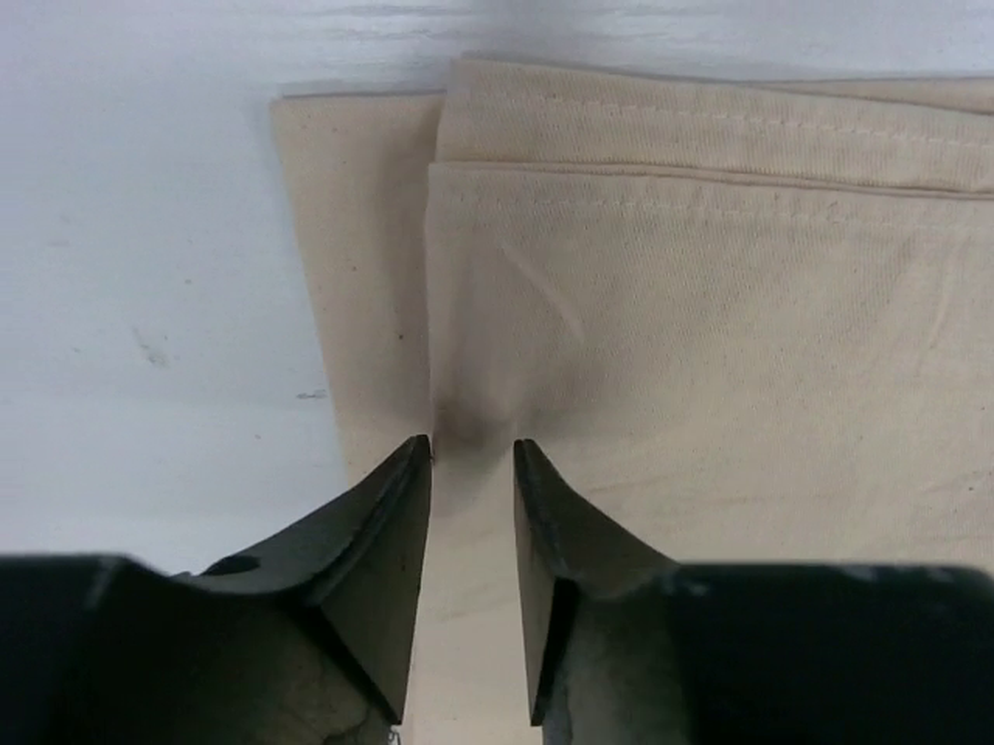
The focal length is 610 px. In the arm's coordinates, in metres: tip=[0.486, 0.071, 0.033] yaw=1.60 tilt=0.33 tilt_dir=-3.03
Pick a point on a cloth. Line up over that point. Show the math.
Cloth: pixel (709, 287)
Going straight down, the gripper lands at: (477, 416)
Error right in the image ≈ 0.053 m
Error up in the image ≈ 0.038 m
Image right, in the arm's axes = (cos(yaw), sin(yaw)) = (cos(1.60), sin(1.60)) = (-0.029, 1.000)
Image up, in the arm's axes = (-sin(yaw), cos(yaw)) = (-1.000, -0.029)
Move = error right × image right + error up × image up = 0.053 × (-0.029, 1.000) + 0.038 × (-1.000, -0.029) = (-0.040, 0.052) m
New position = tip + move = (0.486, 0.071) + (-0.040, 0.052) = (0.446, 0.123) m
Distance to move = √((-0.040)² + 0.052²) = 0.066 m
Lined up before the move (within 0.02 m)? 0.066 ≥ 0.02, so no
